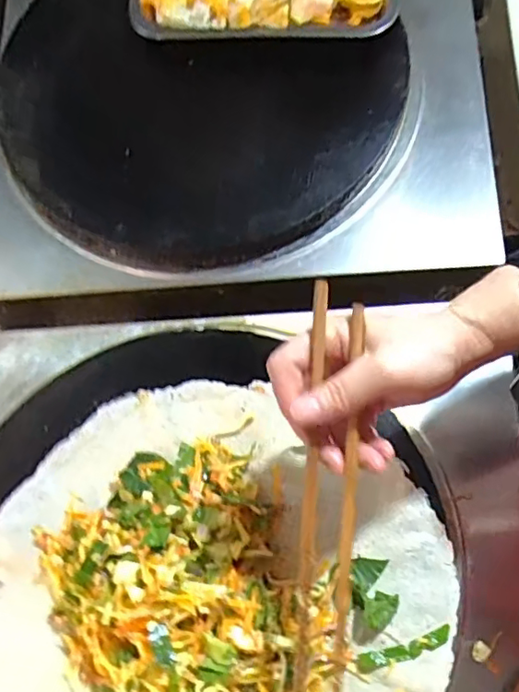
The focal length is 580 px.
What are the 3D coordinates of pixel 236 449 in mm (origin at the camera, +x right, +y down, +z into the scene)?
(-13, 85, 463)

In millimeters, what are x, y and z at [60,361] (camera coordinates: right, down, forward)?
(-164, 21, 557)

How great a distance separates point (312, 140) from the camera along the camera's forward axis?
57.1cm

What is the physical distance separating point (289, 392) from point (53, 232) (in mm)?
363

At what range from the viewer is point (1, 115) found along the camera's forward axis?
0.648 m

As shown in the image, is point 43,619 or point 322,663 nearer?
point 322,663

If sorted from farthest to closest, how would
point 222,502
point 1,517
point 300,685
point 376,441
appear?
point 1,517 → point 222,502 → point 300,685 → point 376,441

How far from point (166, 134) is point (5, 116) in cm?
15.4

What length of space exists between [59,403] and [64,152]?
23.8 cm

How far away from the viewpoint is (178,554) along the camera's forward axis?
40.3cm

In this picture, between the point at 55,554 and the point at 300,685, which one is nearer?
the point at 300,685

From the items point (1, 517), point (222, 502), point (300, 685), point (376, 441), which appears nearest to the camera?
point (376, 441)

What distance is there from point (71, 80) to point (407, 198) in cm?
34.3

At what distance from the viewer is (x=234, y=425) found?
47.1 centimetres

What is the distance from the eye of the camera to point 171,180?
0.589 m

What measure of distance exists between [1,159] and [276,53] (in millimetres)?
275

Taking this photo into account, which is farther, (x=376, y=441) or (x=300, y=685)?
(x=300, y=685)

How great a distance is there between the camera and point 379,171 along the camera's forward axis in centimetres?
55.3

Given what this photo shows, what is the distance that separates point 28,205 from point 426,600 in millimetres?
500

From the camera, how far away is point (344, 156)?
1.803 ft

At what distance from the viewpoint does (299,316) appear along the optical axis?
52.0 cm

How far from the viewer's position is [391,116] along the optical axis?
0.564m

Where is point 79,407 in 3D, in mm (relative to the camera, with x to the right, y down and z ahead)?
(-137, 56, 507)
